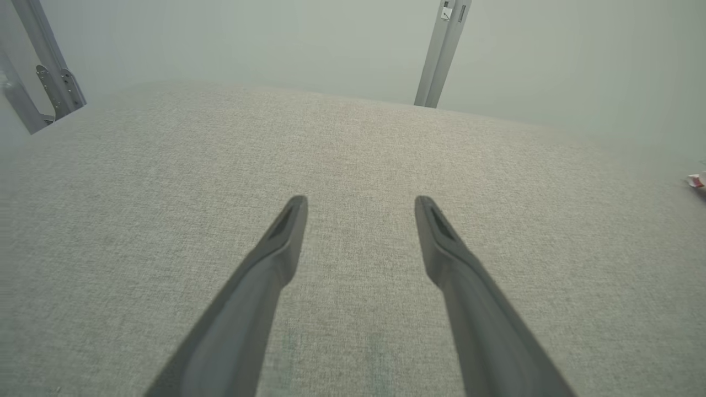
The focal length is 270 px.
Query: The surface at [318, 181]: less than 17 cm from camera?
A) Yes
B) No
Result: B
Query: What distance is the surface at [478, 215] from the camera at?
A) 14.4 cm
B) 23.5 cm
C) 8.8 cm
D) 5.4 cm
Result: B
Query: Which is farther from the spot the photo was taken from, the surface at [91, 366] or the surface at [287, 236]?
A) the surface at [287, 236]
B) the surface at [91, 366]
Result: B
